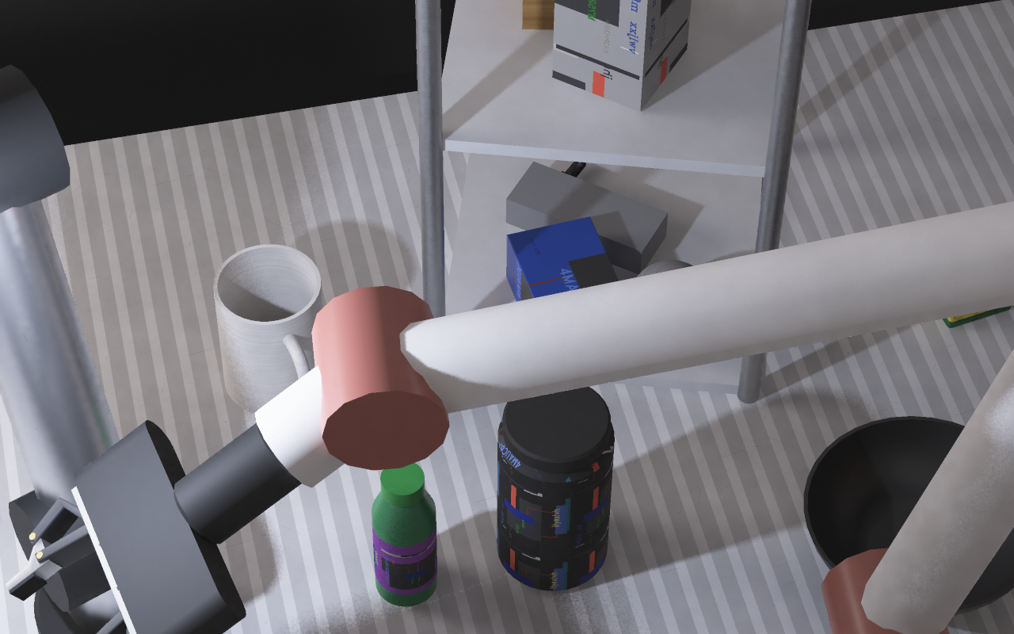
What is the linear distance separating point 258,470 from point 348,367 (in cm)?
8.4

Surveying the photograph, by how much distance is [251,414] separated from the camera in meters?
1.907

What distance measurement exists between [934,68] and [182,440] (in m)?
0.729

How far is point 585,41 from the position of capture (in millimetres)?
1748

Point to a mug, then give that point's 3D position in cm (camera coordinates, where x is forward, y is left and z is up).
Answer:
[265,298], at (191.8, 18.3, 1.4)

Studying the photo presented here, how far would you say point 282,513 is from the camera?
6.063ft

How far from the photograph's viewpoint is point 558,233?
194.8 centimetres

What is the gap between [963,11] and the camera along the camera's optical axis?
7.238 feet

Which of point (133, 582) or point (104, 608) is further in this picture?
point (104, 608)

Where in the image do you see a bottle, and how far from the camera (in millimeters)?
(405, 537), 1732 millimeters

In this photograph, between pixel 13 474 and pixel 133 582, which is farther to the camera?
pixel 13 474

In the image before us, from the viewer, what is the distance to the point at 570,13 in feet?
5.698

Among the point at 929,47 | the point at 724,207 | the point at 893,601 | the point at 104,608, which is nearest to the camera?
the point at 893,601

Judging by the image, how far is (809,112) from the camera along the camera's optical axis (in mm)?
2123

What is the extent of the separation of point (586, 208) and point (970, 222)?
0.669 meters

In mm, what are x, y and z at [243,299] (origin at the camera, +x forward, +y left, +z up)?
(1907, 198, 13)

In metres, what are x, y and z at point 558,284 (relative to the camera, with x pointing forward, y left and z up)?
(1.914, -0.039, 0.025)

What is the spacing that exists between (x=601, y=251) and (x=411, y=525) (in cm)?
31.5

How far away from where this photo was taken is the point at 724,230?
202.0cm
